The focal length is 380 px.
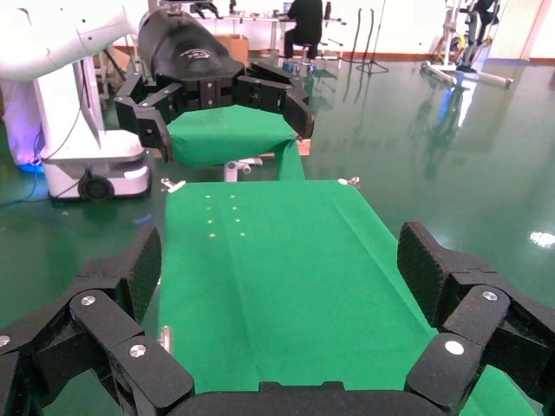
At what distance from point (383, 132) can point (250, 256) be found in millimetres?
2080

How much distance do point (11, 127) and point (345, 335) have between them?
1.819 m

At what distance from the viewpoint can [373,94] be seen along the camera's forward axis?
11.013ft

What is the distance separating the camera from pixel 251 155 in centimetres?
137.5

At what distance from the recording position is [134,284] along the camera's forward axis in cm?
11.3

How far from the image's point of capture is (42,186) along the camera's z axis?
176.0 centimetres

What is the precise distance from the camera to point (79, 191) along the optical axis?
1.679 metres

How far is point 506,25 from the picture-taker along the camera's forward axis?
4.466 meters

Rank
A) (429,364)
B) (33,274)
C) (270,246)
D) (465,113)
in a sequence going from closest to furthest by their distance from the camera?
(429,364) < (270,246) < (33,274) < (465,113)

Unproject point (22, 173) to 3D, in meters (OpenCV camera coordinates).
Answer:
(-1.303, -0.176, 1.853)

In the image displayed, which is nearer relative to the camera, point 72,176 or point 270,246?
point 270,246

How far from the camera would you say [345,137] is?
2.561m

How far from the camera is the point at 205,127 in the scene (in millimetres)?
1370

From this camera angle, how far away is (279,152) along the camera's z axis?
139.2 cm

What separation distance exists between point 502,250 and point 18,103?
2.209 meters

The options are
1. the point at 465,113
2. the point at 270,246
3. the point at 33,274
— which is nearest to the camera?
the point at 270,246

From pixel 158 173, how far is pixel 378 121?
5.546 ft

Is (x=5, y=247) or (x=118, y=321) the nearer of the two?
(x=118, y=321)

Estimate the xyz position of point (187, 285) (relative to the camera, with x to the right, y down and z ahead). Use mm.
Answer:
(-183, 158, 759)

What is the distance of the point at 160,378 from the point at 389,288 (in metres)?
0.757

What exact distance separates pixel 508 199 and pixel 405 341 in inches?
64.06

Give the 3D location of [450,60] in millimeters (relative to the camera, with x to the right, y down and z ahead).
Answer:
(1860, -1597, 4186)

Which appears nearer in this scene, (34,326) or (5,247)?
(34,326)
